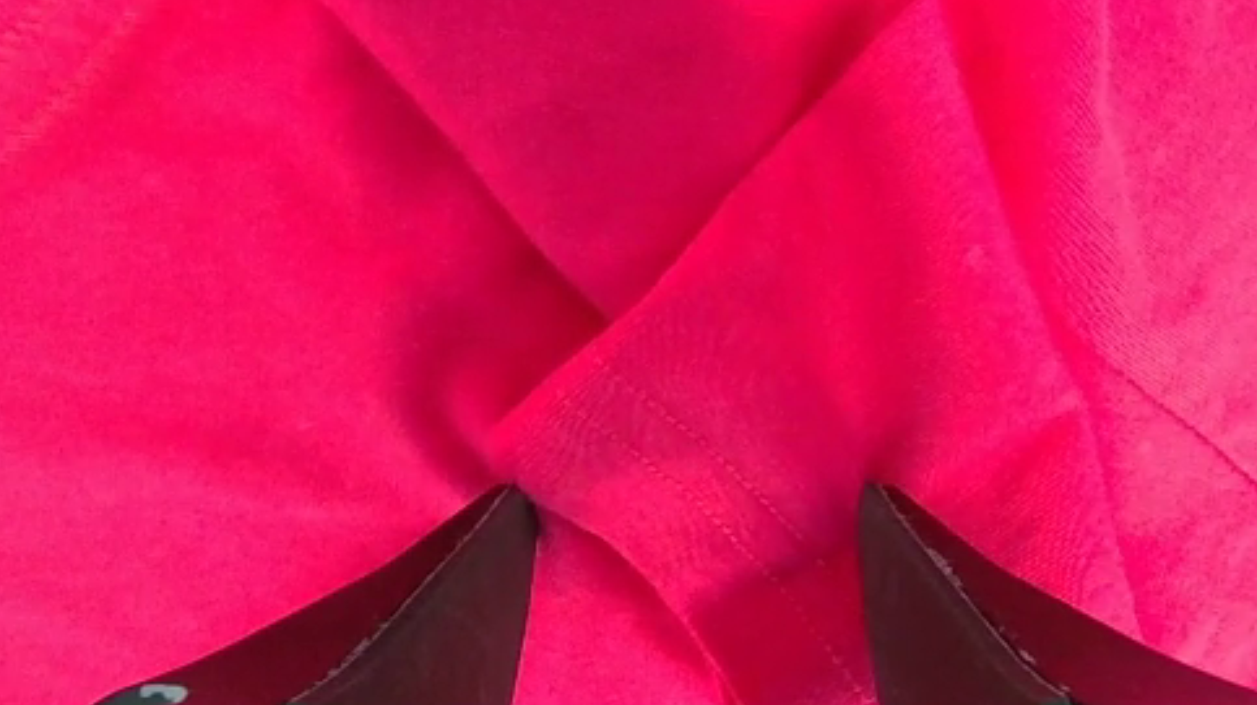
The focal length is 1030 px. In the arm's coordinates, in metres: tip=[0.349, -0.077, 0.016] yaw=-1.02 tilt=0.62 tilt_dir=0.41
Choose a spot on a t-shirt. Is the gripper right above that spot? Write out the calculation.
T-shirt: at (724, 136)
Where the gripper would land: (692, 503)
Gap right in the picture ≈ 0.005 m
Gap up in the picture ≈ 0.052 m
Picture right, in the arm's axes = (cos(yaw), sin(yaw)) = (cos(-1.02), sin(-1.02)) = (0.523, -0.852)
Picture up, in the arm's axes = (-sin(yaw), cos(yaw)) = (0.852, 0.523)
Move = gap right · picture right + gap up · picture up = 0.005 · (0.523, -0.852) + 0.052 · (0.852, 0.523) = (0.047, 0.023) m
New position = tip + move = (0.349, -0.077) + (0.047, 0.023) = (0.396, -0.054) m
Length of the move = √(0.047² + 0.023²) = 0.052 m
Lined up (within 0.02 m)? 0.052 ≥ 0.02, so no
